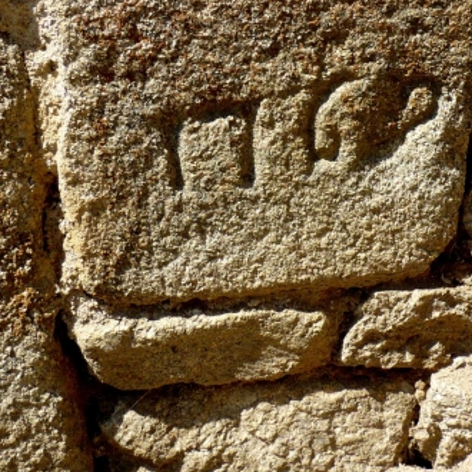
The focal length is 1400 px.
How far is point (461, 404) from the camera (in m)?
1.37
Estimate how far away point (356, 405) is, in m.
1.40
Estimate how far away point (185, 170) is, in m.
1.24
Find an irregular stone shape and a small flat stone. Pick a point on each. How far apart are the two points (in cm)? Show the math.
Irregular stone shape: pixel (263, 120), depth ≈ 123.1 cm
Small flat stone: pixel (203, 342), depth ≈ 132.0 cm
Gap in the image plane ≈ 21.4 cm
Depth gap = 132.0 - 123.1 = 8.9 cm
Straight-line distance = √(gap in the image plane² + depth gap²) = √(21.4² + 8.9²) = 23.2 cm
